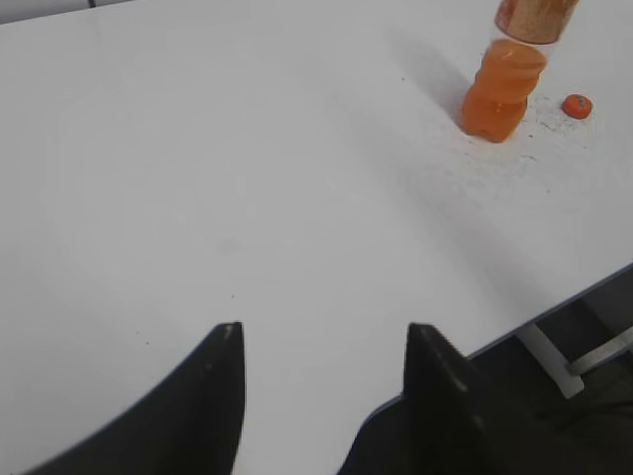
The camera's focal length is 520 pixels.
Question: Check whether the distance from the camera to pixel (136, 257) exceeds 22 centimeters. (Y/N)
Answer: Y

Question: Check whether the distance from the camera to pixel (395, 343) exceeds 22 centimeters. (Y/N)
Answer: Y

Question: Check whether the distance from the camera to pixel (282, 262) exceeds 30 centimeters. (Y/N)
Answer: Y

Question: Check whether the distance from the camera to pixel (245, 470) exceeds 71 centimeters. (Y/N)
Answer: N

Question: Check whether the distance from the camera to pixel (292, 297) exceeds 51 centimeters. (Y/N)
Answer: N

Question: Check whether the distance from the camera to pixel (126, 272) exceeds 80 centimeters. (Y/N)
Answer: N

